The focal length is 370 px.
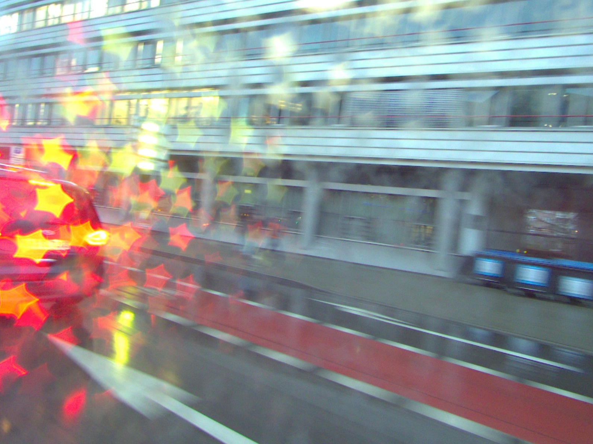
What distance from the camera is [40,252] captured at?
12.7 ft

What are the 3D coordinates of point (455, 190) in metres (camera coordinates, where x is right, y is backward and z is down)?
(6.28, -14.31, -1.19)

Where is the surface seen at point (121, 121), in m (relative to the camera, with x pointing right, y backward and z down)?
(-7.52, -16.02, -4.17)

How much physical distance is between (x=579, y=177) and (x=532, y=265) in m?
3.70

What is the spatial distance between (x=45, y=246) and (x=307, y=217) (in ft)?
43.8

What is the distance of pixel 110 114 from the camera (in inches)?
622

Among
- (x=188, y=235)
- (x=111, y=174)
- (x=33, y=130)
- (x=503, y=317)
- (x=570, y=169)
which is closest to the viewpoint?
(x=503, y=317)

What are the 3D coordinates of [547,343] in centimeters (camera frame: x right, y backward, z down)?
(496, -705, 232)

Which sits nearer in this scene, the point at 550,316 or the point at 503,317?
the point at 503,317

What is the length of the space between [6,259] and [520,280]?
1360 centimetres

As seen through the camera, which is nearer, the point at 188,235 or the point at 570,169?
the point at 570,169

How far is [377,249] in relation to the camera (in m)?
15.9

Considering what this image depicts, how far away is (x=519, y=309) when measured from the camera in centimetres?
1004

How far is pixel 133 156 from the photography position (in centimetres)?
1628

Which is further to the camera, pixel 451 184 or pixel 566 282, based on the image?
pixel 451 184

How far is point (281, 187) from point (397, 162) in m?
6.15

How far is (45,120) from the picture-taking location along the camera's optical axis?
21.4 meters

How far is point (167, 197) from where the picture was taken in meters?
17.3

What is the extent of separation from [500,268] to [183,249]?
40.2ft

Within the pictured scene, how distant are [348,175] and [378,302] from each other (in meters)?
8.83

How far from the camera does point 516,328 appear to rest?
25.8ft

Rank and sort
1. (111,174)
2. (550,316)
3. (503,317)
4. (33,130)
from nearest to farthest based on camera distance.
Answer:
(503,317) → (550,316) → (111,174) → (33,130)

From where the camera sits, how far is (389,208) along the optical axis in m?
16.4
